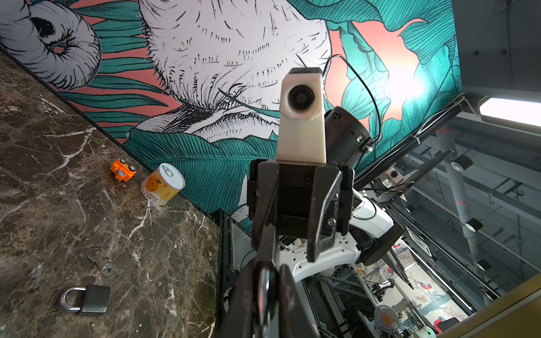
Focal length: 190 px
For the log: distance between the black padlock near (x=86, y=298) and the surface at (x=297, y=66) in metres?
0.618
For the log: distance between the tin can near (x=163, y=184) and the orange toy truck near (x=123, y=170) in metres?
0.082
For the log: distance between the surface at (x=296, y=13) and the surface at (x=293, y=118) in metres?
0.473
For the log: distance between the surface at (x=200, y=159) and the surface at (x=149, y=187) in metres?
0.194
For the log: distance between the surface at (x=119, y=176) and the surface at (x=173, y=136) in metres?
0.202
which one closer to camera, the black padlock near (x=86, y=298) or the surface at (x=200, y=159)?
black padlock near (x=86, y=298)
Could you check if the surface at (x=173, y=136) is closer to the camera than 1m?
yes
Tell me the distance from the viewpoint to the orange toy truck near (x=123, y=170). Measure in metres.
0.404
